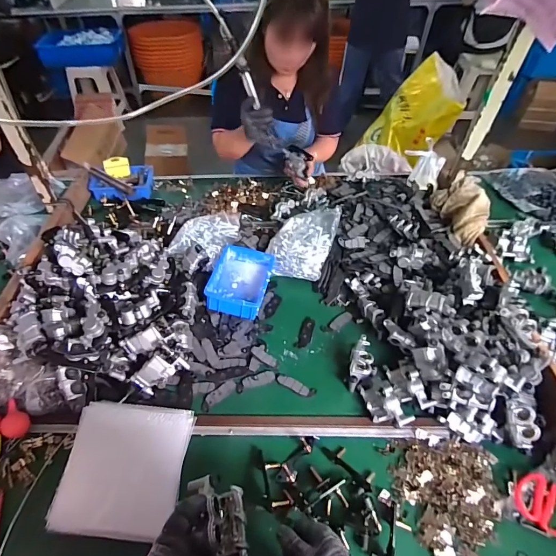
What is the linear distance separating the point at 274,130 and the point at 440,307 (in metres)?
0.76

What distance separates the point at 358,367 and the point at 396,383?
9.7 centimetres

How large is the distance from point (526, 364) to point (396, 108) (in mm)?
1638

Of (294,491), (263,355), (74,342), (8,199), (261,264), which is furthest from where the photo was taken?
(8,199)

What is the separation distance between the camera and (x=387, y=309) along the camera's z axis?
0.90 m

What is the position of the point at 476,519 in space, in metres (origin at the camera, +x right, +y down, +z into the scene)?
(0.336, 0.412, 0.628)

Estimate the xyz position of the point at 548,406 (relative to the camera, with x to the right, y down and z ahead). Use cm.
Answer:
(51.3, 24.7, 72.3)

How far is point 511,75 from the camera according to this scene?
0.88 meters

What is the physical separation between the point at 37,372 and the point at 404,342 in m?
0.79

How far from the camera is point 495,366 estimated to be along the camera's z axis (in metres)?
0.67

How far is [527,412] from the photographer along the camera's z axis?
699mm

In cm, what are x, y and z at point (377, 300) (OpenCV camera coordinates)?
(24.4, 5.8, 91.7)

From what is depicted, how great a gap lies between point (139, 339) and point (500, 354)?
0.74 metres

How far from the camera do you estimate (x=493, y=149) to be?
7.513 ft

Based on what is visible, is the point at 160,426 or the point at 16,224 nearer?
the point at 160,426

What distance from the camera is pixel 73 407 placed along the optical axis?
69.7 centimetres

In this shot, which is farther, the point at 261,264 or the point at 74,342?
the point at 261,264

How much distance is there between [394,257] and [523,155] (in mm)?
1735

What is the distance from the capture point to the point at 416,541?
2.019 feet

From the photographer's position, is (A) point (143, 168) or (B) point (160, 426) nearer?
(B) point (160, 426)

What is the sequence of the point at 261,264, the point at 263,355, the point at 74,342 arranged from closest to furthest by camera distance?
the point at 74,342
the point at 263,355
the point at 261,264

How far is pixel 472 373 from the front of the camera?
2.327ft

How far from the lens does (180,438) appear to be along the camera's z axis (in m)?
0.67
